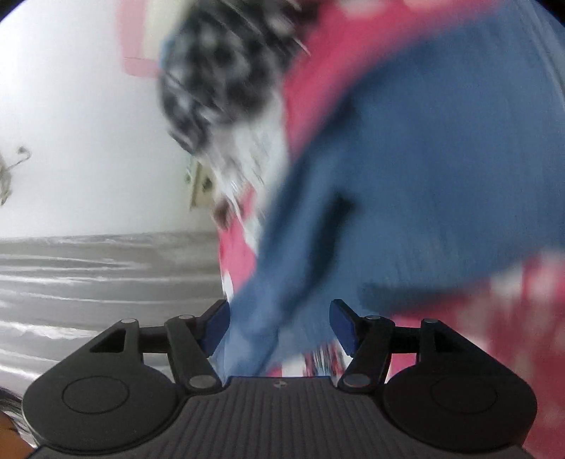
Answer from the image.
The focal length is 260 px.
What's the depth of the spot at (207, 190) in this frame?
1.499 metres
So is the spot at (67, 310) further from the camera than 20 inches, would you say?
yes
